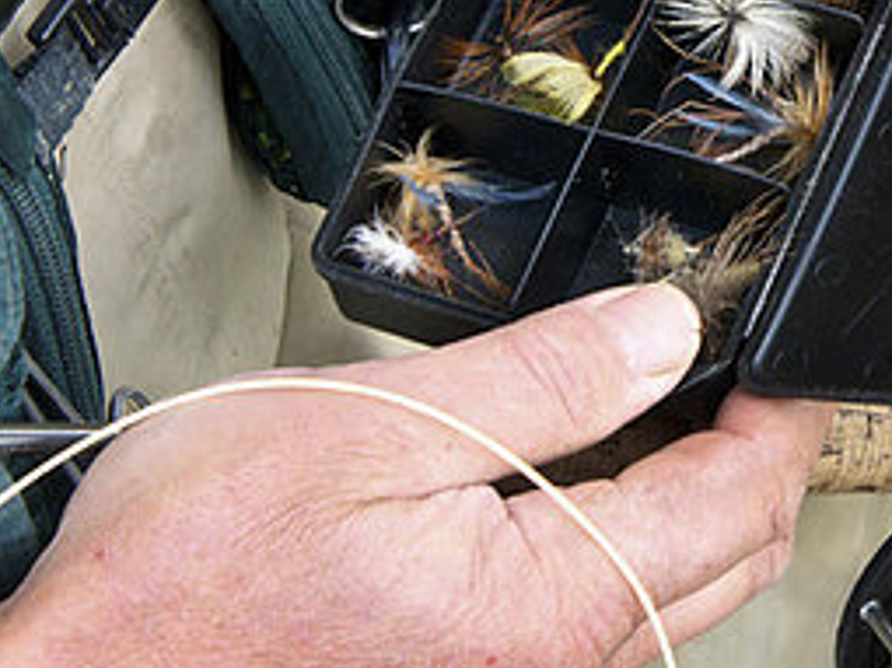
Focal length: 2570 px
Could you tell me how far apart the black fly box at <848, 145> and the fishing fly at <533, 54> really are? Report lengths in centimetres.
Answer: 5.8 centimetres
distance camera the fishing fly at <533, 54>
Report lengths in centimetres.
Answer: 43.9 centimetres
